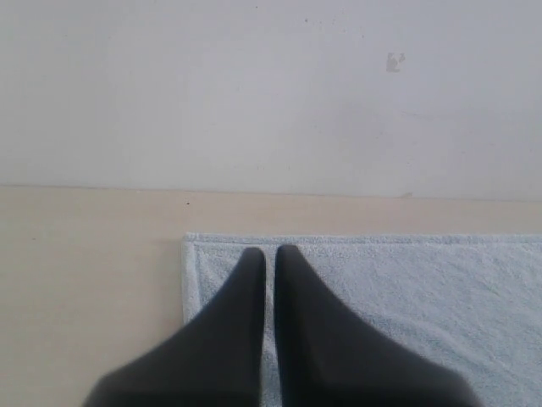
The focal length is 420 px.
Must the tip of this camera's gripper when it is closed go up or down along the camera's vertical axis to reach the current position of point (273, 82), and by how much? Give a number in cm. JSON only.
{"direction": "up", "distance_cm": 19.0}

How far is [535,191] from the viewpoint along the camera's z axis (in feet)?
2.601

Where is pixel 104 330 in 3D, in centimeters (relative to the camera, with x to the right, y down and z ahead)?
(-15.4, 13.7, 39.5)

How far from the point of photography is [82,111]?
2.076ft

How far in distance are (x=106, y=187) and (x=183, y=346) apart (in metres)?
0.668

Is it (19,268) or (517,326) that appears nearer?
(517,326)

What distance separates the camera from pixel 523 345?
39.9cm

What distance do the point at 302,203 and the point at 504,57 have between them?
0.399m

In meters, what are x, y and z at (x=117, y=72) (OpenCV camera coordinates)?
(-0.223, -0.164, 0.616)

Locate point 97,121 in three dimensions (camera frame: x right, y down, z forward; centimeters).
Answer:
(-26.2, -9.6, 64.2)

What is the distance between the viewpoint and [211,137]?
67.4cm

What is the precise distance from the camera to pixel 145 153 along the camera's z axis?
0.671 metres

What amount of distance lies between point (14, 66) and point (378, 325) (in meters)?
0.586

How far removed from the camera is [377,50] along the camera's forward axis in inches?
25.52

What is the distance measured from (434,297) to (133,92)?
19.47 inches

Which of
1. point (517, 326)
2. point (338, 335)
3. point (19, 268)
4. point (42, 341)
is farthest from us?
point (19, 268)

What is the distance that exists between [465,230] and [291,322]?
639 mm

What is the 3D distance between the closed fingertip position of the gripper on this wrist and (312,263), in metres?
0.382

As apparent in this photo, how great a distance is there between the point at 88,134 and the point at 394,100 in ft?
1.604

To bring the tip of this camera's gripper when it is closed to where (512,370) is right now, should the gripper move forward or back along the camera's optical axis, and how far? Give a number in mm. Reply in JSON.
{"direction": "forward", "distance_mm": 249}

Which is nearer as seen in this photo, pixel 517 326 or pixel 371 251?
pixel 517 326

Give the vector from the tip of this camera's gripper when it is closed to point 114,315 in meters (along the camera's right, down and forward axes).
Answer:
(-0.153, 0.097, 0.293)

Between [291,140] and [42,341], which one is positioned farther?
[291,140]

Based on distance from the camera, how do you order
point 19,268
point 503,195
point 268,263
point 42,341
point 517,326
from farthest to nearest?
point 503,195
point 19,268
point 517,326
point 42,341
point 268,263

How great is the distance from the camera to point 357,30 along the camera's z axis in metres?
0.633

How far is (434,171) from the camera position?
75.0 cm

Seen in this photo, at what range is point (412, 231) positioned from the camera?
2.035 ft
